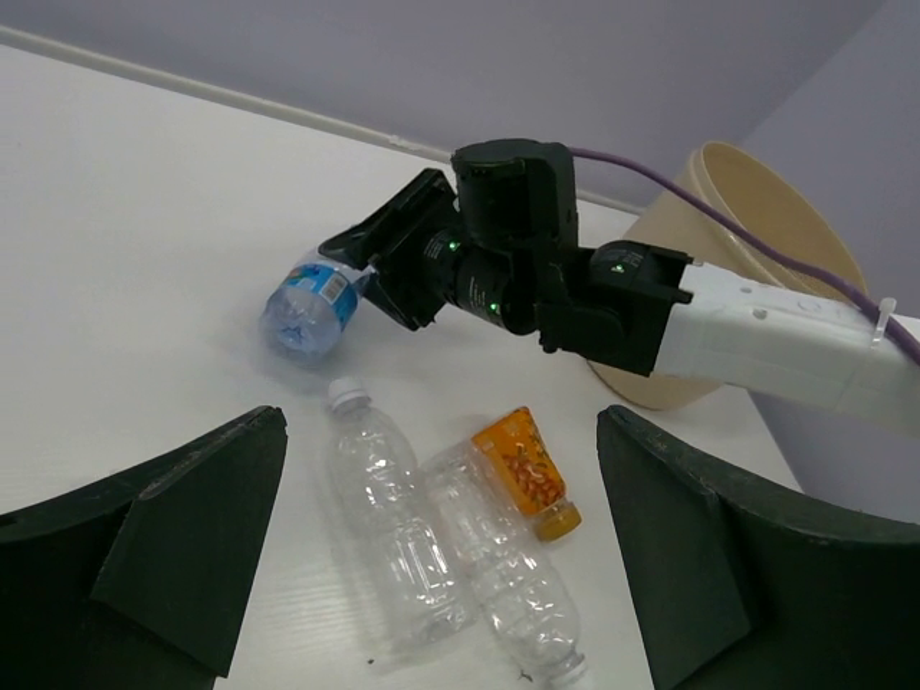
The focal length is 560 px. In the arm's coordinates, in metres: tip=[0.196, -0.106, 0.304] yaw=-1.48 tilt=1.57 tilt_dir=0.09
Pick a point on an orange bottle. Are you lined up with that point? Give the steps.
Orange bottle: pixel (512, 444)
Spot straight below the gripper: (240, 639)
Offset right in the image ≈ 0.186 m
Offset up in the image ≈ 0.167 m
Image right, in the arm's axes = (cos(yaw), sin(yaw)) = (cos(-1.48), sin(-1.48)) = (0.091, -0.996)
Image up, in the arm's axes = (-sin(yaw), cos(yaw)) = (0.996, 0.091)
Move = offset right * image right + offset up * image up = 0.186 * (0.091, -0.996) + 0.167 * (0.996, 0.091) = (0.183, -0.170) m
Goal = tip + move = (0.196, -0.106) + (0.183, -0.170) = (0.379, -0.276) m
Length of the move = sqrt(0.183^2 + (-0.170)^2) = 0.250 m
Lined up (within 0.02 m)? 0.250 >= 0.02, so no
